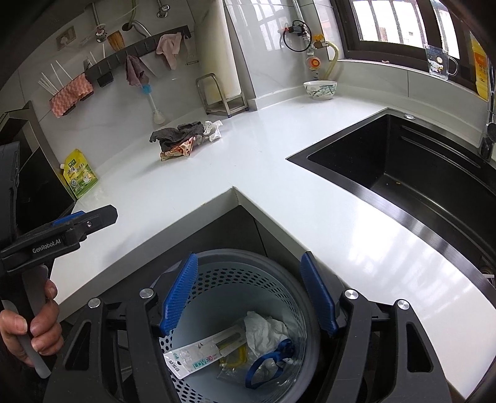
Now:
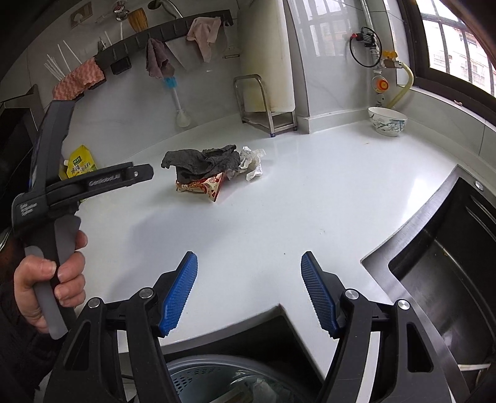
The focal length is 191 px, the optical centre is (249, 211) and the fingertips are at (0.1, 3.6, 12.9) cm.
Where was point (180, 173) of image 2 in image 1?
[164, 143]
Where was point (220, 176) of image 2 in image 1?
[191, 139]
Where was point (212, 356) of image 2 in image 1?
[211, 251]
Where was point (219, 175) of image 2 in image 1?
[191, 139]
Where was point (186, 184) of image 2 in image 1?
[168, 151]
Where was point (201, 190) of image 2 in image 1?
[179, 153]
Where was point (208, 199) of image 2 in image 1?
[185, 157]
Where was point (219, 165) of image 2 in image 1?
[190, 133]
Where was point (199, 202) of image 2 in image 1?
[178, 161]
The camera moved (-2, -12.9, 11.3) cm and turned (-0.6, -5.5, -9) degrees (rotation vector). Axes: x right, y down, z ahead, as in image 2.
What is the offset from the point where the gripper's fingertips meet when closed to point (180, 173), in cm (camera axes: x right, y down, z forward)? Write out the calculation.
Same point in image 1: (164, 143)
Lens distortion: too large to triangulate
Estimated depth ≈ 30.4 cm
Right of the camera ≈ -11.5 cm
Down from the camera ≈ -6.5 cm
From the fingertips = (right, down, depth) - fingertips = (-11.5, -6.5, 30.4) - (0.1, 3.6, 12.9) = (-11.6, -10.1, 17.5) cm
Would closing now pinch that exact spot? no
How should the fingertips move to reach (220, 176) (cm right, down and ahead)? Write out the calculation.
Same point in image 1: (191, 139)
Lens distortion: too large to triangulate
Estimated depth ≈ 29.4 cm
Right of the camera ≈ -4.5 cm
Down from the camera ≈ -5.6 cm
From the fingertips = (right, down, depth) - fingertips = (-4.5, -5.6, 29.4) - (0.1, 3.6, 12.9) = (-4.6, -9.2, 16.5) cm
Would closing now pinch that exact spot? no
